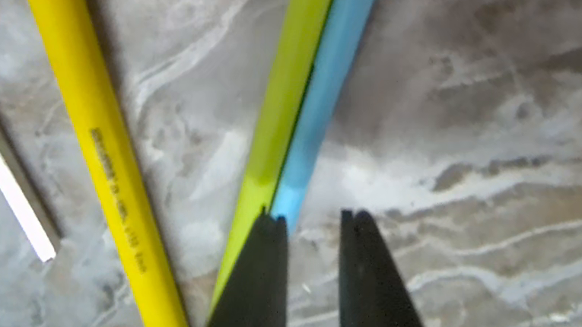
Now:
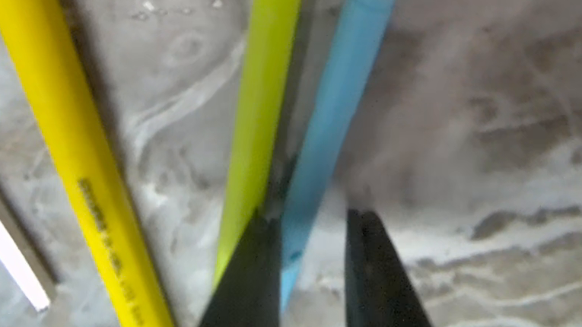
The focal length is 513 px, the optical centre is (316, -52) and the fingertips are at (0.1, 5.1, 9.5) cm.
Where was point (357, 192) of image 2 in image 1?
[332, 146]
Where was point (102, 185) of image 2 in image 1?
[111, 136]
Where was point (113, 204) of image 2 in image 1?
[120, 154]
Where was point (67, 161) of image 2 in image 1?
[83, 117]
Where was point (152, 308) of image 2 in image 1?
[153, 255]
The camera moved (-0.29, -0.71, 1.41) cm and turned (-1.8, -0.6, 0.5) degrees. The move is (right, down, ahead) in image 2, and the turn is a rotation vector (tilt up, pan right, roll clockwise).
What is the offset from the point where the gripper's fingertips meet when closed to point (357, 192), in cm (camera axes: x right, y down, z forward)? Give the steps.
In image 1: (332, 146)
Lens distortion: small
Corrected for the turn = (332, 146) rotated by (1.8, 0.6, -0.5) degrees = (339, 128)
Shift in y = 128 - 192 = -64 px
Pixels from centre = 128 - (-52) = 180 px
Depth = (focal length * move down - pixels from centre * move ahead) / shift = (513 * (-0.71) - 180 * 1.41) / (-64) = (-364.23 - 253.8) / (-64) = -618.03 / (-64) = 9.7 cm
Right of the camera ~ 0.8 cm
Down from the camera ~ 4.3 cm
Offset = (right, down, depth) - fingertips = (0.8, 4.3, 9.7) - (0.1, 5.1, 9.5) = (0.7, -0.8, 0.2) cm
Between the fingers? yes
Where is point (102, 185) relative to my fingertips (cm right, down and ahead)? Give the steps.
In image 1: (111, 136)
Lens distortion: small
Corrected for the turn = (111, 136) rotated by (1.8, 0.6, -0.5) degrees = (121, 119)
Shift in y = 119 - 185 = -66 px
Pixels from centre = 119 - (-52) = 171 px
Depth = (focal length * move down - pixels from centre * move ahead) / shift = (513 * (-0.71) - 171 * 1.41) / (-66) = (-364.23 - 241.11) / (-66) = -605.34 / (-66) = 9.2 cm
Right of the camera ~ -3.8 cm
Down from the camera ~ 4.0 cm
Offset = (right, down, depth) - fingertips = (-3.8, 4.0, 9.2) - (0.1, 5.1, 9.5) = (-3.9, -1.1, -0.3) cm
Between the fingers? maybe
